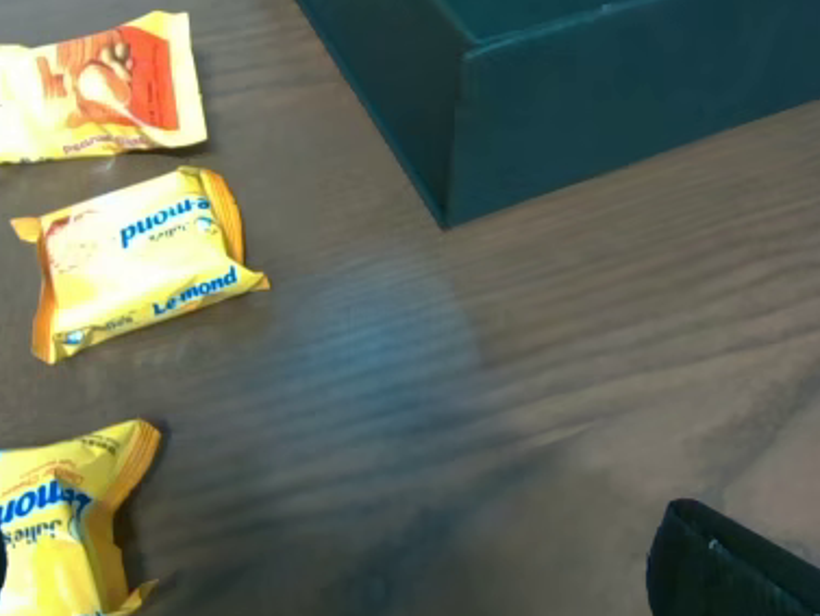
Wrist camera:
Compared with the left side of the image, does the right side show less or more of the box seen at column 564, row 29?
1. more
2. less
1
Someone who gets it right says the yellow packet seen at column 90, row 96 is on which side of the gripper in the camera view, right or left?
1. right
2. left
2
